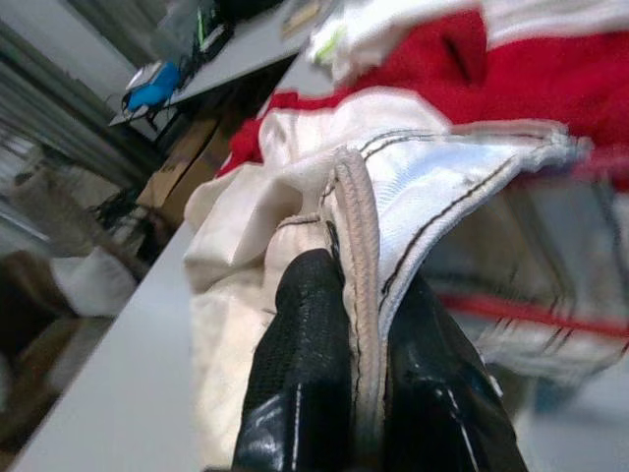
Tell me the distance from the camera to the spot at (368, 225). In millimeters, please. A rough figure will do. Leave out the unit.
63
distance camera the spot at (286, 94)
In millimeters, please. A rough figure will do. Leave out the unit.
676
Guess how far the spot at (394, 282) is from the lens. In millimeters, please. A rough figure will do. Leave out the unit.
63
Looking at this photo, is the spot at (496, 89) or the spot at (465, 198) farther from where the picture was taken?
spot at (496, 89)
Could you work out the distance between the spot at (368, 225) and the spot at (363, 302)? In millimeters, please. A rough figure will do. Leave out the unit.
12
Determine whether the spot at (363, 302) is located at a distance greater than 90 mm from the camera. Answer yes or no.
no
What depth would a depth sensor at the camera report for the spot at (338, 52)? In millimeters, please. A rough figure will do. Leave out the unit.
536
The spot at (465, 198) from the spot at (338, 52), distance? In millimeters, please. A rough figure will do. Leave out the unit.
522
